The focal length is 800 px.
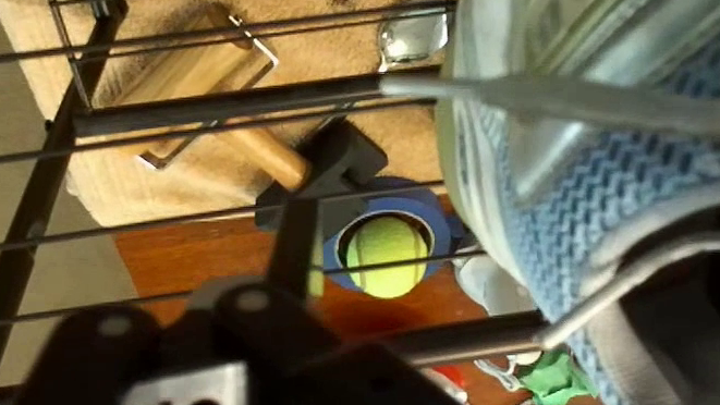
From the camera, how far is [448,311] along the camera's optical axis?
72.3 cm

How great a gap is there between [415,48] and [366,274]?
186mm

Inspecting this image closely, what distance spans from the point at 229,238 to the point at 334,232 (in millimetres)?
105

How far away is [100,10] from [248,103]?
0.152m

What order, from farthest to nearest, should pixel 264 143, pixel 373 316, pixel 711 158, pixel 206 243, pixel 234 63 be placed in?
pixel 373 316 > pixel 206 243 > pixel 264 143 > pixel 234 63 > pixel 711 158

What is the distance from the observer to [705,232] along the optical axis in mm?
123

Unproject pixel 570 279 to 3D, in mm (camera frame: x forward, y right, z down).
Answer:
(129, 34, 12)

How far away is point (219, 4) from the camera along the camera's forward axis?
1.679 ft

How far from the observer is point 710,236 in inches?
4.92

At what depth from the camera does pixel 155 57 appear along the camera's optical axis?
0.518 meters

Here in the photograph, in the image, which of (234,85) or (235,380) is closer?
(235,380)

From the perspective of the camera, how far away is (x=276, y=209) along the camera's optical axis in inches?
22.92

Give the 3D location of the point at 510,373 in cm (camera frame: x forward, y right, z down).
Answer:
(76.5, 14.2, 16.1)

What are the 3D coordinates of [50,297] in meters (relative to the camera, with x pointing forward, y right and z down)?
(1.702, -0.650, 0.199)

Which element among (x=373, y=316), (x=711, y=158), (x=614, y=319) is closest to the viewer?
(x=711, y=158)

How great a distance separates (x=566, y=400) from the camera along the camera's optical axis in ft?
2.544

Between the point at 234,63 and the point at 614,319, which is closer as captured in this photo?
the point at 614,319

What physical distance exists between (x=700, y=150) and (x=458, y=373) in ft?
2.106

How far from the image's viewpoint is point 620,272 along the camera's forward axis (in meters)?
0.125

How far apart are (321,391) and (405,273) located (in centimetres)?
53.7

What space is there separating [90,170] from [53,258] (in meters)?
1.129

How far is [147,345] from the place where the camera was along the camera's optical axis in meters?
0.108

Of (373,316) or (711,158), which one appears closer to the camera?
(711,158)
